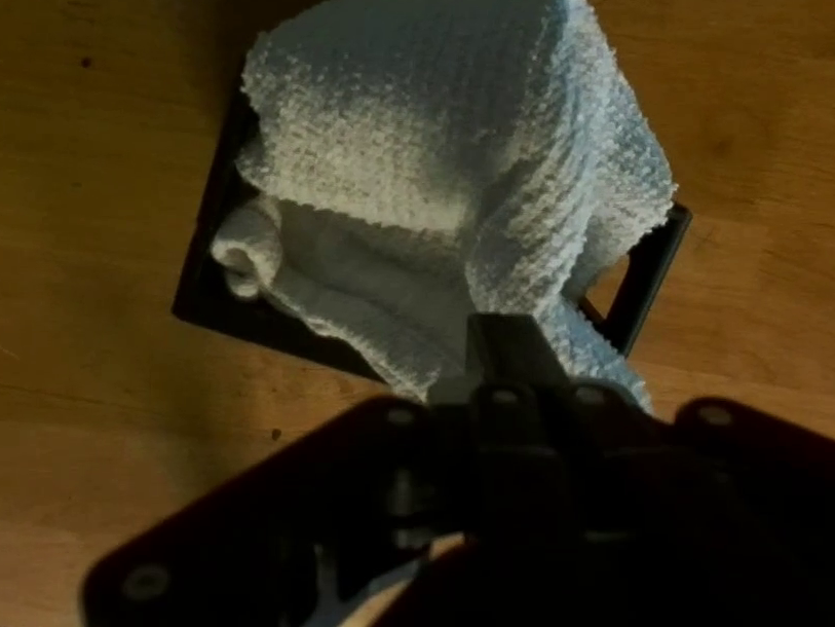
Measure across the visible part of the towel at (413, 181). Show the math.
Physical size ≈ 12.1 cm
Endpoints: (234, 160), (666, 213)
Size in pixels = √((666 − 234)² + (213 − 160)²) = 435 px
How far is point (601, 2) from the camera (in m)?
0.324
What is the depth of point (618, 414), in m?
0.123
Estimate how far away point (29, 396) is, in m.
0.380
